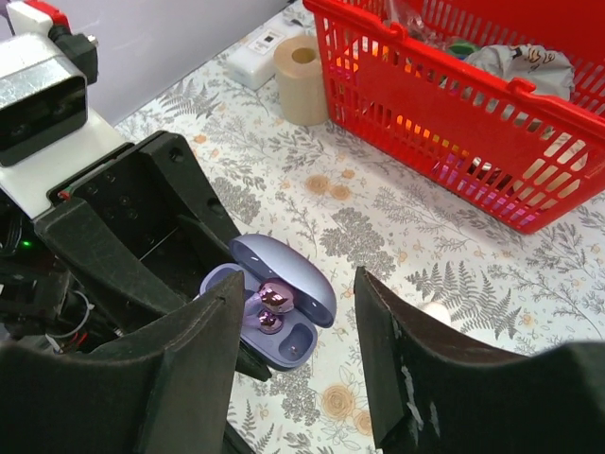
From fingertips to the lavender charging case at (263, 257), what's the distance? Roughly is fine. Write numbers in words. three centimetres
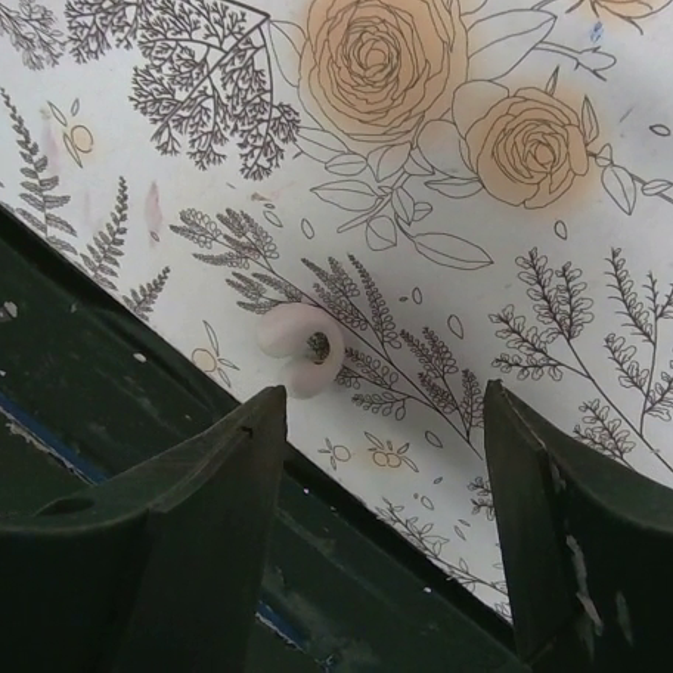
From fingertips to the white earbud, what's the distance? Roughly is fine. Write numbers in words. four centimetres
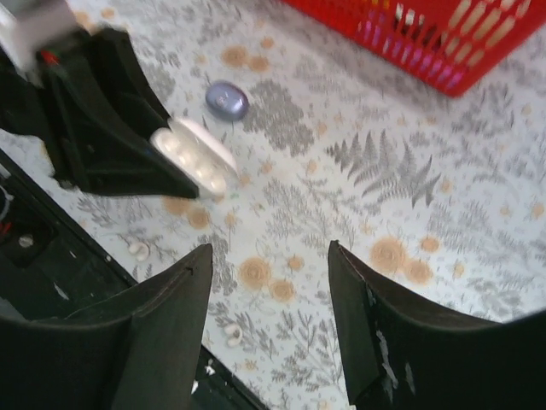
From fingertips to the white earbud at (234, 330), what's the distance? Roughly is fine. Write numbers in words. thirty-one centimetres
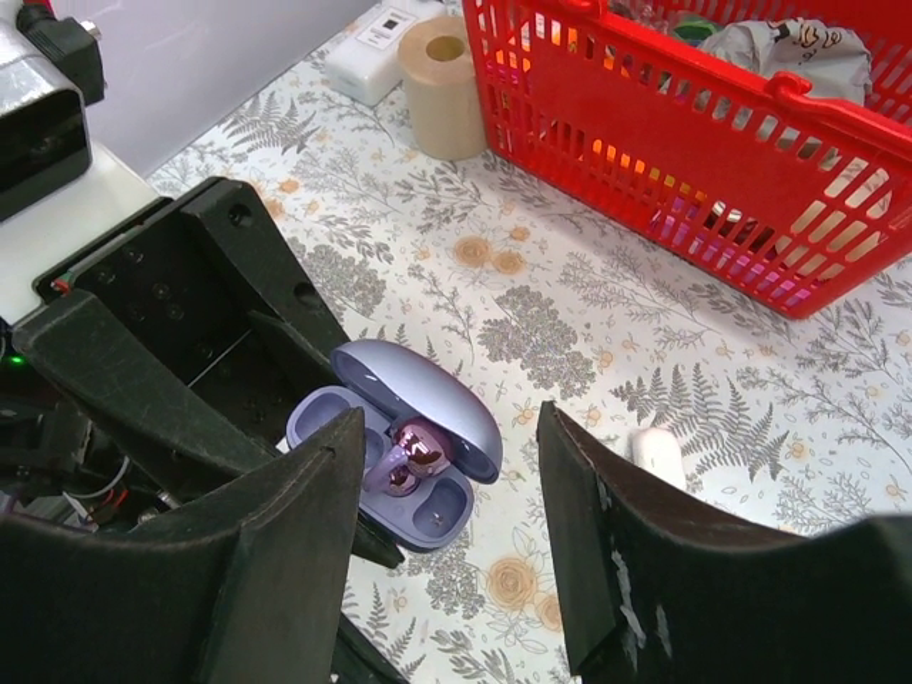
From fingertips to the white pill-shaped capsule, what's the distance? Roughly is fine. Write numbers in words. thirty-seven centimetres
